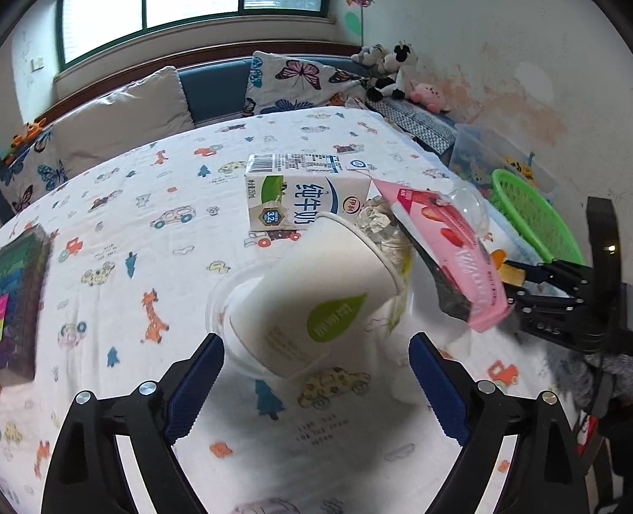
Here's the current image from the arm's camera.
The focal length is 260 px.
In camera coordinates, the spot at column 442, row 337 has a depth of 19 cm.
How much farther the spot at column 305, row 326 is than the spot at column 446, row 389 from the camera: 5 cm.
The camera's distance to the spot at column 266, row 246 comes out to 23 cm.
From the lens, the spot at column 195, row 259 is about 21 cm away.
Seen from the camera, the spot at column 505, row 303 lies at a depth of 14 cm.
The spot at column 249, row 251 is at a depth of 22 cm.
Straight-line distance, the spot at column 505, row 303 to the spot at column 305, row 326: 14 cm.
